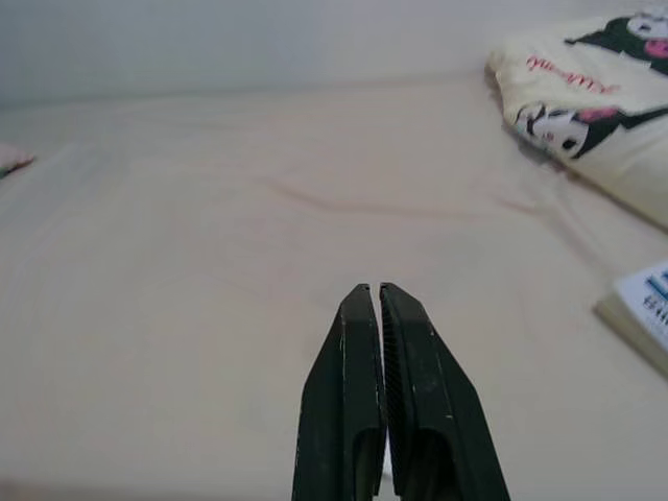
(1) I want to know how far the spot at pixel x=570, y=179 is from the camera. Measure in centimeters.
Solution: ~56.7 cm
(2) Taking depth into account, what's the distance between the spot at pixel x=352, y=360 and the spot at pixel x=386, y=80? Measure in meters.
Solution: ~0.942 m
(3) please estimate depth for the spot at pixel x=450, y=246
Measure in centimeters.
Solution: ~49.5 cm
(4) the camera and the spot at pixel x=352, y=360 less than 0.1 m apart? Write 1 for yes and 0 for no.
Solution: 1
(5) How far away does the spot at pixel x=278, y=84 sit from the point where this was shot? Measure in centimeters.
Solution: ~97.1 cm
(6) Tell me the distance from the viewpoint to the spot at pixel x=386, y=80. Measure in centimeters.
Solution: ~93.1 cm
